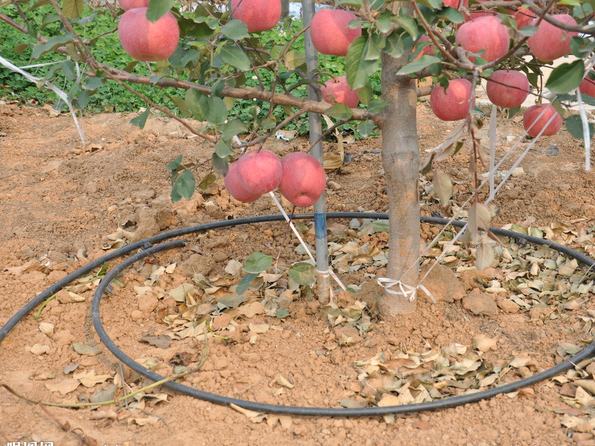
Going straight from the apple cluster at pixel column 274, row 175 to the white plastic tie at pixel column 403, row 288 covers 1.1 ft.
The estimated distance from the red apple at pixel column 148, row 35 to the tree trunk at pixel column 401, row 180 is 1.6 ft.
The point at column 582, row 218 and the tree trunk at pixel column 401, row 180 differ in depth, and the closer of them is the tree trunk at pixel column 401, row 180.
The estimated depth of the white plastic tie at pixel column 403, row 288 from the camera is 4.9 ft.
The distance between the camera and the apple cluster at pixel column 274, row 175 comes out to 4.1 ft.
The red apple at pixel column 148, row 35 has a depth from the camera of 3.8 ft.
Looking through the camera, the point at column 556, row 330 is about 4.7 ft away.
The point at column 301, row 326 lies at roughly 4.9 ft from the camera.
